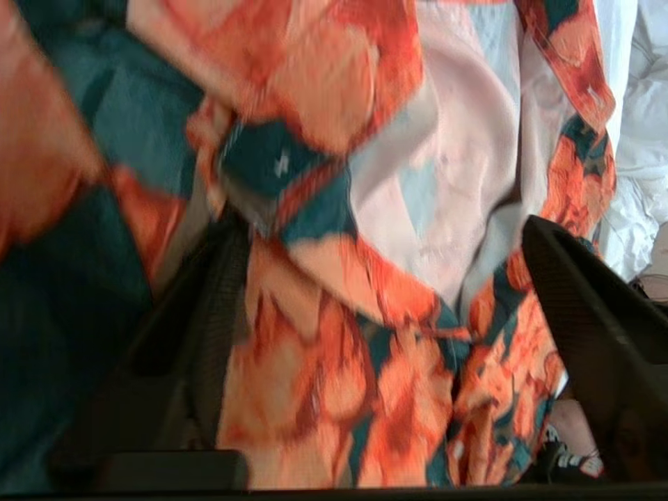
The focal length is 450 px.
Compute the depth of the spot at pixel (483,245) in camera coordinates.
About 10.9 in.

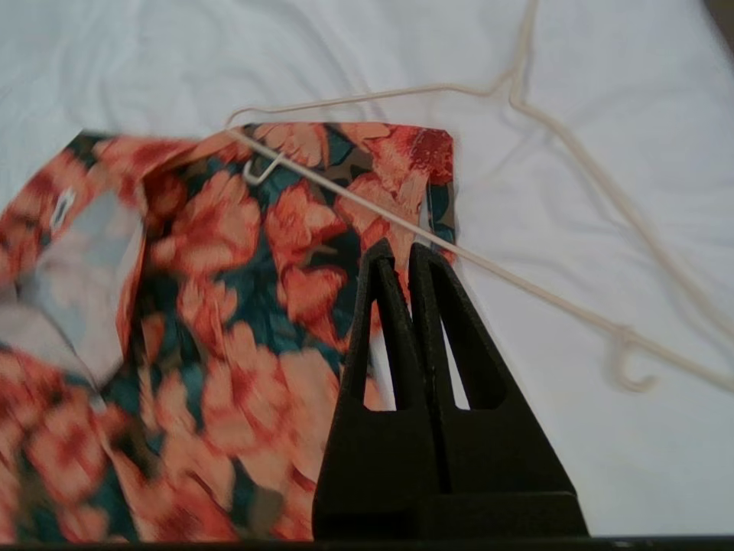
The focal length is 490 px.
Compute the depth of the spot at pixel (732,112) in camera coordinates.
About 11.2 in.

